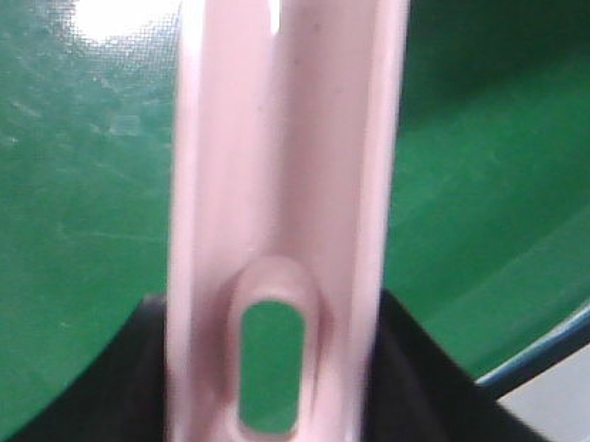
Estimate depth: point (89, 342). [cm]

24.8 cm.

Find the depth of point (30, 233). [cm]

22.3 cm.

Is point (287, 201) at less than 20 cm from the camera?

Yes.

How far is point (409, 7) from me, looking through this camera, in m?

0.174 m.

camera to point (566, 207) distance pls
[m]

0.201 m.

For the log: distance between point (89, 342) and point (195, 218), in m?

0.157 m.

